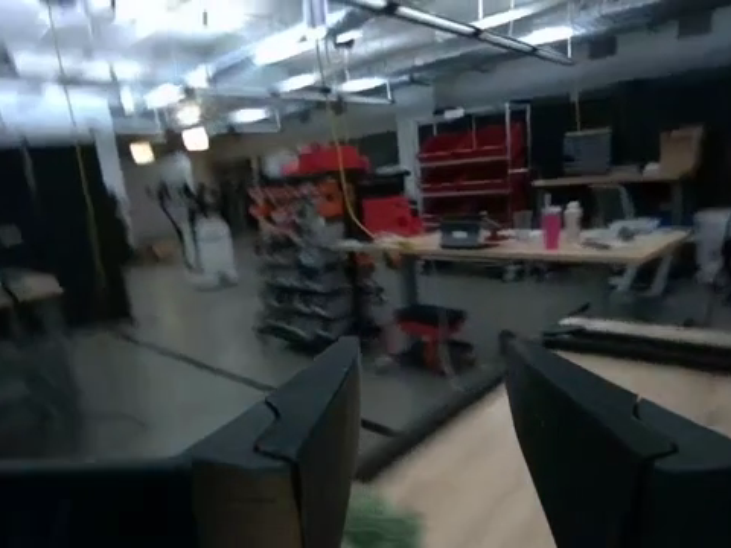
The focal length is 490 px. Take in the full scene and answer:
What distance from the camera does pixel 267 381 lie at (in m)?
3.17

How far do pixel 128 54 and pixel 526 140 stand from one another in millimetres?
3700

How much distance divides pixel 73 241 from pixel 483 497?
3.88 m

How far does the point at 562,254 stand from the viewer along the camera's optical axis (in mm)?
2046

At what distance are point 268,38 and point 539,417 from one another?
16.656ft

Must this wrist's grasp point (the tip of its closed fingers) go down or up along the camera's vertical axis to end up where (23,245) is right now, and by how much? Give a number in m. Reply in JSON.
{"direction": "up", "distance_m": 0.197}

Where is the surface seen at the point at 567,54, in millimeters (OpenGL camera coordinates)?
(1899, 2069, -4533)

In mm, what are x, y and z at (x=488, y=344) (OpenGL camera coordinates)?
(809, -466, -3204)

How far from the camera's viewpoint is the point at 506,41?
4394 millimetres

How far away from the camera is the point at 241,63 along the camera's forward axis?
4.87m

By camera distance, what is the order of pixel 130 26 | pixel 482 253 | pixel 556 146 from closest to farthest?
pixel 482 253 < pixel 130 26 < pixel 556 146

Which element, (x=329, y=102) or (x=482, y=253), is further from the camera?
(x=329, y=102)

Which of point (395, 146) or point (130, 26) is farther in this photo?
point (395, 146)

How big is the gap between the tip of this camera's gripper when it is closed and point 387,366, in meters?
3.15

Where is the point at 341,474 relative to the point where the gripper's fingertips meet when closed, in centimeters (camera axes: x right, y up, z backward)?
(-2.0, -1.4, 2.6)

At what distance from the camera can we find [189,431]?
2.61m

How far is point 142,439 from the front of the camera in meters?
2.56

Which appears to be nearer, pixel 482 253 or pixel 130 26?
pixel 482 253

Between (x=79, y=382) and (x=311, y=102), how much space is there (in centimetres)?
339.6

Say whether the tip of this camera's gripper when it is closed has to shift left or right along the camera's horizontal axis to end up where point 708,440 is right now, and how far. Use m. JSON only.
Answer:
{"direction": "right", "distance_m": 0.028}

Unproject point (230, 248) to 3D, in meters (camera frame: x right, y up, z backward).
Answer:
(-1.389, 0.259, -5.187)

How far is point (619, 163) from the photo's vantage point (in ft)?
13.90

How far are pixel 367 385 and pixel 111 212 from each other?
8.497ft

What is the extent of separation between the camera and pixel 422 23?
392.0 centimetres

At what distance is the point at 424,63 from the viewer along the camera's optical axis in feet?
16.79

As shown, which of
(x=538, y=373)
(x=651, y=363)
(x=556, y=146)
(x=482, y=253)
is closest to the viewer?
(x=538, y=373)

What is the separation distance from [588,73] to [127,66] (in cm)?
414.8
